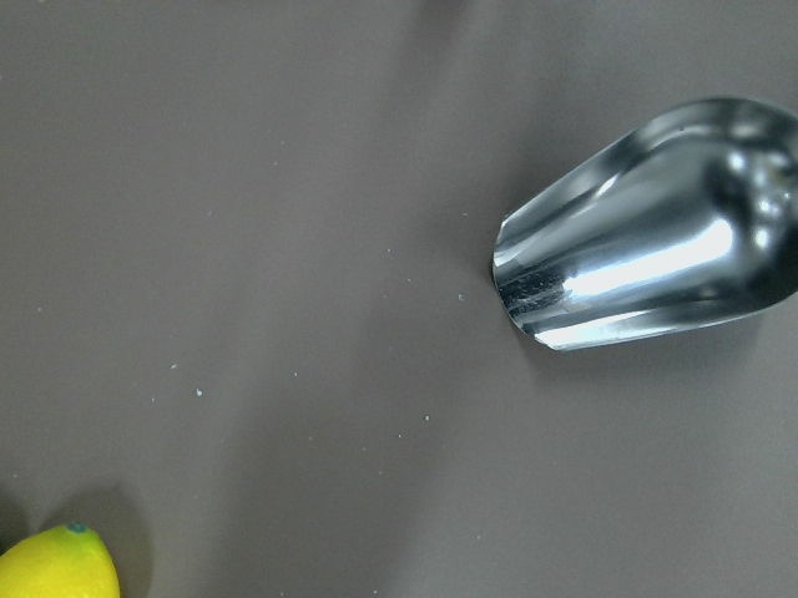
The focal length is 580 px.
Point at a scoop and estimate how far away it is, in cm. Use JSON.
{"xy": [666, 236], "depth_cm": 26.9}
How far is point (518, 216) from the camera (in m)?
0.284
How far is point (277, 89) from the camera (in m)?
0.314
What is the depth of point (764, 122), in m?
0.253
